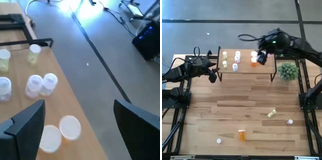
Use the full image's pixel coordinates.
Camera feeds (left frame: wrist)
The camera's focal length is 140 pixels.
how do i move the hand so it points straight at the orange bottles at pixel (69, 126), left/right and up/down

Translate 0.9 centimetres to the left and 12.8 centimetres down.

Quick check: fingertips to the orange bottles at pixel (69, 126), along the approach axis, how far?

About 13.4 centimetres.

